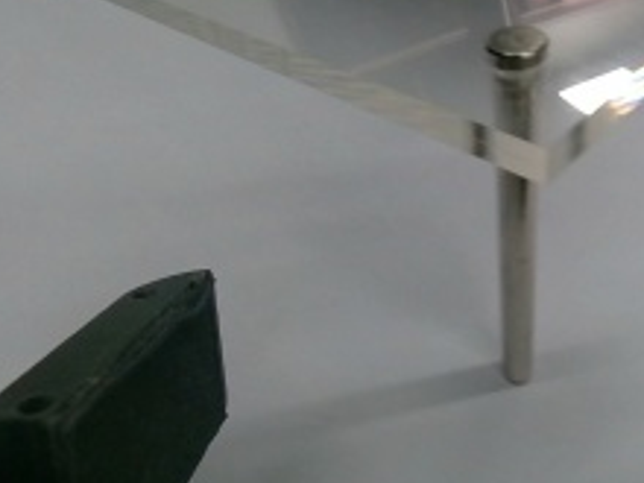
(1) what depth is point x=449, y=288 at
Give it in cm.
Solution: 14.8 centimetres
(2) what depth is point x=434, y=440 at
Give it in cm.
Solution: 12.7 centimetres
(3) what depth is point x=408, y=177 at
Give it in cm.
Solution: 17.1 centimetres
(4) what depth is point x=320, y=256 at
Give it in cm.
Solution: 16.1 centimetres
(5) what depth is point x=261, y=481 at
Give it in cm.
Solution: 13.0 centimetres
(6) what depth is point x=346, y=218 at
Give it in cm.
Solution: 16.7 centimetres
